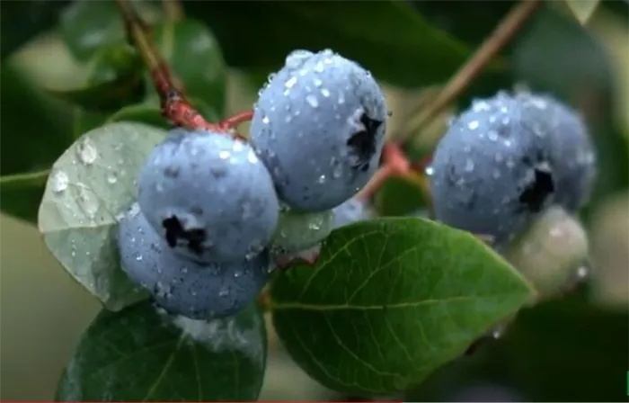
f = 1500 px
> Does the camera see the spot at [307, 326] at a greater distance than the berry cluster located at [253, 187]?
yes
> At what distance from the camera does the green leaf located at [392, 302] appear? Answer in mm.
179mm
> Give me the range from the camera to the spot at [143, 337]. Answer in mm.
184mm
